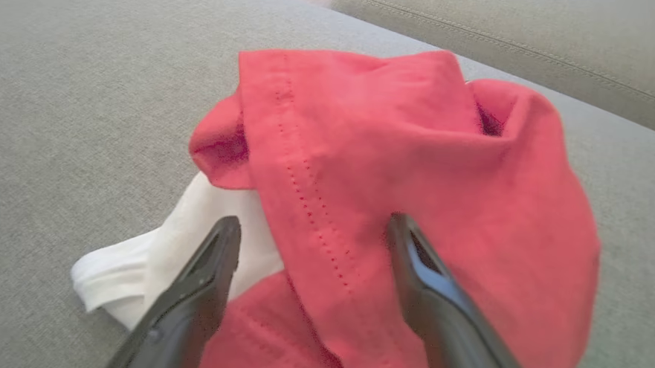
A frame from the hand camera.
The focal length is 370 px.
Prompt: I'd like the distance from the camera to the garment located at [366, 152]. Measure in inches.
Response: roughly 4 inches

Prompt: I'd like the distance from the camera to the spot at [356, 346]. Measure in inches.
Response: roughly 4 inches

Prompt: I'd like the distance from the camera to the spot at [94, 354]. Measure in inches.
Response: roughly 6 inches

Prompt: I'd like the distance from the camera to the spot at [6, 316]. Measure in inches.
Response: roughly 6 inches

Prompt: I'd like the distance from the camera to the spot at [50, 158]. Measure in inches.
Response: roughly 8 inches

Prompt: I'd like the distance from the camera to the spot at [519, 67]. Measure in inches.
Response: roughly 19 inches

